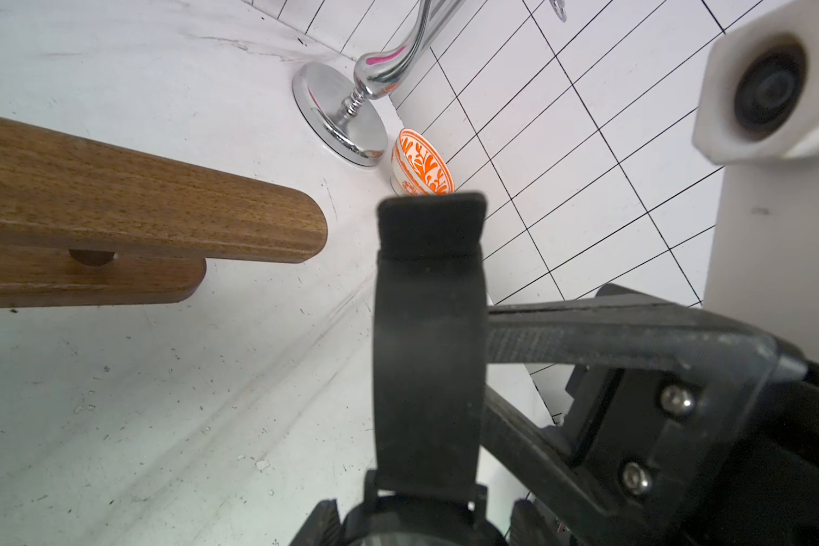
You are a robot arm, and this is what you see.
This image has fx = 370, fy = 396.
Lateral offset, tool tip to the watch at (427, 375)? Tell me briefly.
From here, 0.002 m right.
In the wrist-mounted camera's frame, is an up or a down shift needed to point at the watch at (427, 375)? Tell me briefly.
Up, in the image.
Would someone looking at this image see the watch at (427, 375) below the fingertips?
No.
